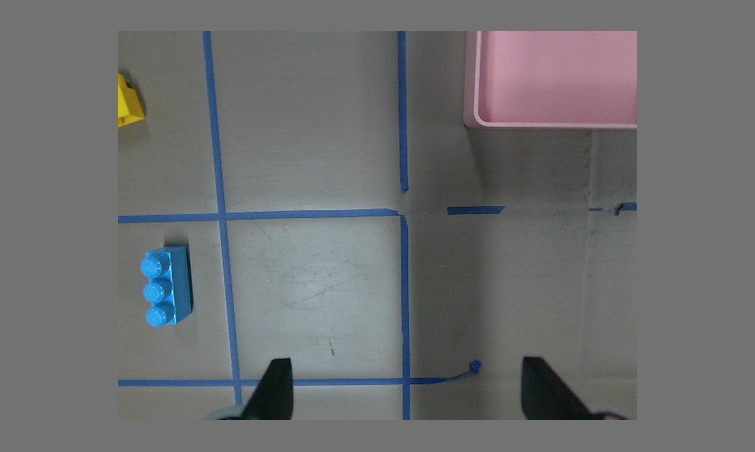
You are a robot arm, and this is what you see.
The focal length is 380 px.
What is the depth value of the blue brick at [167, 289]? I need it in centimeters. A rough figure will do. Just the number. 48
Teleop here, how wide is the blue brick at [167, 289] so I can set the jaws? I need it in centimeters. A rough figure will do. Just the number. 6
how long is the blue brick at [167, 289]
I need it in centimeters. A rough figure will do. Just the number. 10
